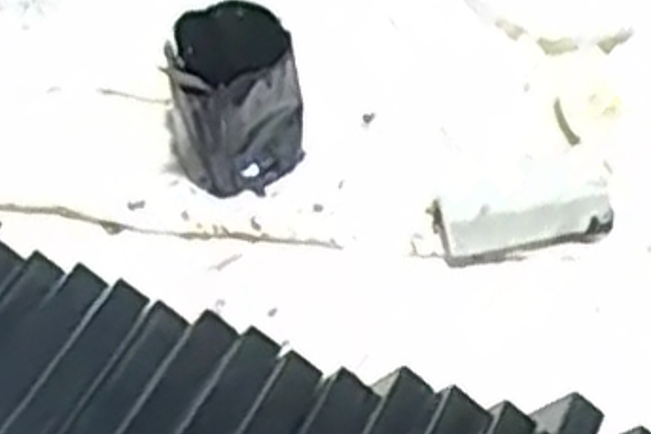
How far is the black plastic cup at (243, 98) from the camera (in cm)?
52.2
